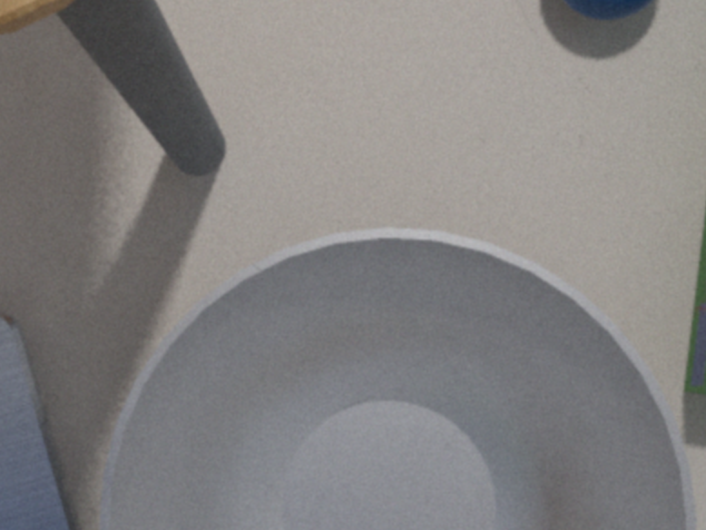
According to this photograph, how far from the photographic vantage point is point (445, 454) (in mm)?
492

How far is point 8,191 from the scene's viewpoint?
1.654 ft

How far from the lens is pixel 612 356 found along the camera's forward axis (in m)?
0.447

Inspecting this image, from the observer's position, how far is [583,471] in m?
0.476

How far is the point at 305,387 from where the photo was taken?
19.33 inches

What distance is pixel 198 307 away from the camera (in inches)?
17.30

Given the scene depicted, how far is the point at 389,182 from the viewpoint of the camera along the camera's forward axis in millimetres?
504

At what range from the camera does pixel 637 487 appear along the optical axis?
1.504 ft

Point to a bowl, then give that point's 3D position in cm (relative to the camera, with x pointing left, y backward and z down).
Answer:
[398,512], at (-1.6, -49.0, 8.5)
